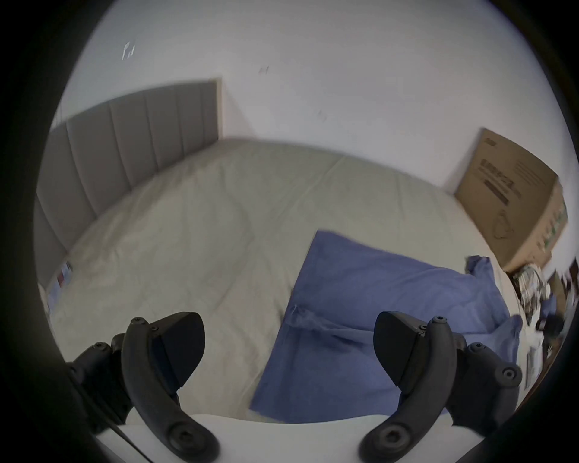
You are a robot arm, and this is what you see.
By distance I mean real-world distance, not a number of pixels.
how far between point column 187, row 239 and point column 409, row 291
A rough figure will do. 0.43 m
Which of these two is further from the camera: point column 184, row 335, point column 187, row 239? point column 187, row 239
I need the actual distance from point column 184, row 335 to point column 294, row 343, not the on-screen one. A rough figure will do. 0.17 m
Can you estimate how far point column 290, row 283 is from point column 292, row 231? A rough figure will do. 0.12 m
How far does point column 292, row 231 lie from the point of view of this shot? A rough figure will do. 0.34 m
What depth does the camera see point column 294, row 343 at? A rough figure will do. 0.19 m
